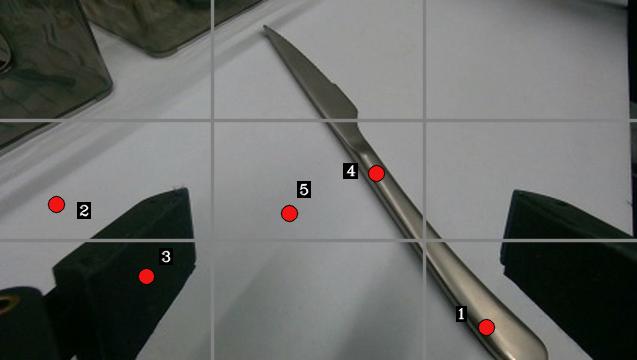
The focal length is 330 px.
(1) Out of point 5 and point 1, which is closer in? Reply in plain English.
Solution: Point 1.
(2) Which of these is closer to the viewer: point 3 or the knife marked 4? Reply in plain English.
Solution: I'd say point 3.
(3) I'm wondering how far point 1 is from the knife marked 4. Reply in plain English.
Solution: It comes to 76 mm.
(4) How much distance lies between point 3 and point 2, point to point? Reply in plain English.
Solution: Roughly 96 mm.
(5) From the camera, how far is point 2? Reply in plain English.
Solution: About 133 mm.
